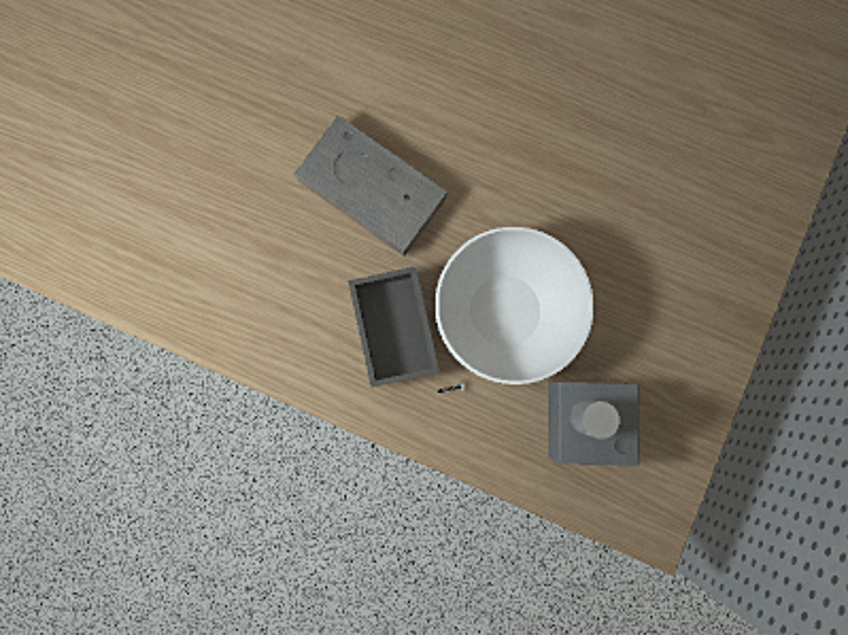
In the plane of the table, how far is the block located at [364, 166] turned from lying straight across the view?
36 degrees
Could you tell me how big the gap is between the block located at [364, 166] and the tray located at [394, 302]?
1.8cm
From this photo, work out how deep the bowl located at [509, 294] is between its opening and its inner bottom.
6.0cm
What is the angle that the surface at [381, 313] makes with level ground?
0 degrees
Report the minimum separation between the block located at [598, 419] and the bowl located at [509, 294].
1.1cm
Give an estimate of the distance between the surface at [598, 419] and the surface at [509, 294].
16.5cm
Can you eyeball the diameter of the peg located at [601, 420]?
3.2cm
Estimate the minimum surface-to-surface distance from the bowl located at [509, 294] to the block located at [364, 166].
4.7cm
